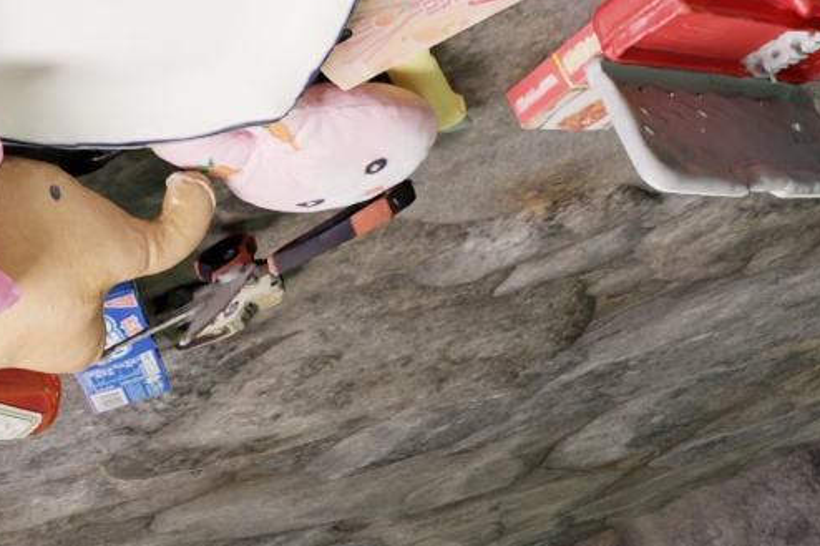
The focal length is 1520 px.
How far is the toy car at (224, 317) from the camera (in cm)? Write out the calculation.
Edge pixels: (175, 343), (282, 279)
Real span across the view ~ 8.3 cm
Span in the image = sqrt((282 - 175)**2 + (343 - 279)**2) = 125 px
Distance = focal length * real span / span in the image = 1520 * 8.3 / 125 = 100.9 cm
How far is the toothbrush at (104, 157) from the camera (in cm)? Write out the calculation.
Edge pixels: (26, 155), (325, 78)
Real span across the view ~ 15.2 cm
Span in the image = sqrt((325 - 26)**2 + (155 - 78)**2) = 309 px
Distance = focal length * real span / span in the image = 1520 * 15.2 / 309 = 74.8 cm
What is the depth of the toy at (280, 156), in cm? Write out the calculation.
Edge pixels: (153, 151), (437, 122)
Real span across the view ~ 15.2 cm
Span in the image = sqrt((437 - 153)**2 + (151 - 122)**2) = 285 px
Distance = focal length * real span / span in the image = 1520 * 15.2 / 285 = 81.1 cm
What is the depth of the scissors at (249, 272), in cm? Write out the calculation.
Edge pixels: (105, 354), (413, 186)
Real span across the view ~ 19.7 cm
Span in the image = sqrt((413 - 105)**2 + (354 - 186)**2) = 351 px
Distance = focal length * real span / span in the image = 1520 * 19.7 / 351 = 85.3 cm
